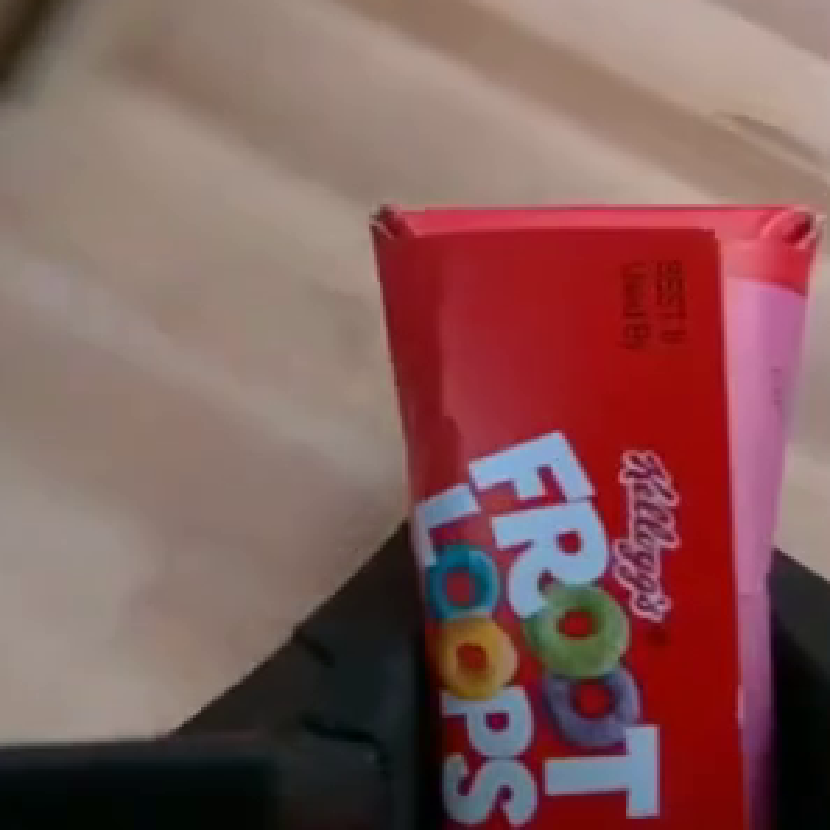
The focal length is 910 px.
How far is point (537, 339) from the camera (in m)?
0.074
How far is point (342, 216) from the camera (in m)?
0.230
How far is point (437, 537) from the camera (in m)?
0.075
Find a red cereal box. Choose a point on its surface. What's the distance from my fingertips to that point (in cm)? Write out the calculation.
Where the fingertips would meet: at (570, 562), depth ≈ 10.9 cm
Red cereal box: at (596, 325), depth ≈ 7.3 cm
Ahead = object depth − fingertip depth = 7.3 − 10.9 = -3.6 cm
Right of the fingertips ≈ -0.1 cm
Down from the fingertips ≈ -2.5 cm
Total distance = √(ahead² + right² + down²) = √((-3.6)² + (-0.1)² + (-2.5)²) = 4.4 cm
